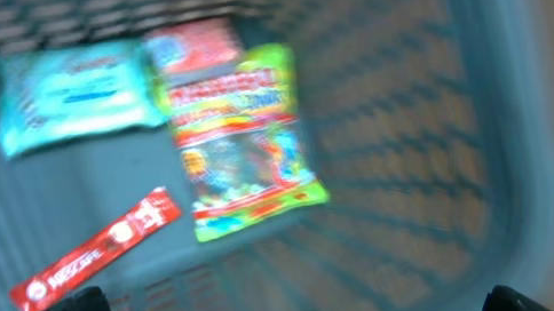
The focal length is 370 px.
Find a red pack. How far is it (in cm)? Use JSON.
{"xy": [39, 293], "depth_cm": 31.9}
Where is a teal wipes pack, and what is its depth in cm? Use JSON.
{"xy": [77, 90], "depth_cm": 32.0}
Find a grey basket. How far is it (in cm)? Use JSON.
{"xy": [337, 290], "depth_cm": 24.1}
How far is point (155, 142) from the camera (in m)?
0.361
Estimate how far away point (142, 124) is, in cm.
33.7
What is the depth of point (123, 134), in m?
0.351
